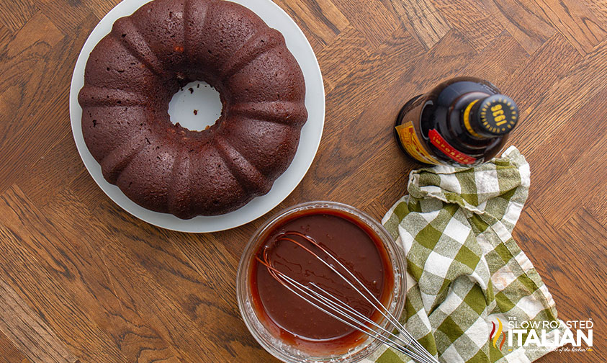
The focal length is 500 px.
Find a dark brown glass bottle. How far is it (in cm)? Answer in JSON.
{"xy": [456, 123], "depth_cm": 41.3}
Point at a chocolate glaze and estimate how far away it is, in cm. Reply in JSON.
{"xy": [313, 270], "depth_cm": 47.9}
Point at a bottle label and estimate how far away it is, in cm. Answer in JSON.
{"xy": [449, 149], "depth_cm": 42.7}
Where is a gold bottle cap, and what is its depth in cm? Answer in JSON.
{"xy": [497, 114], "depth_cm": 37.4}
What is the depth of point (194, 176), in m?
0.461
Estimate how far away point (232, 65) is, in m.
0.457
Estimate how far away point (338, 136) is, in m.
0.526
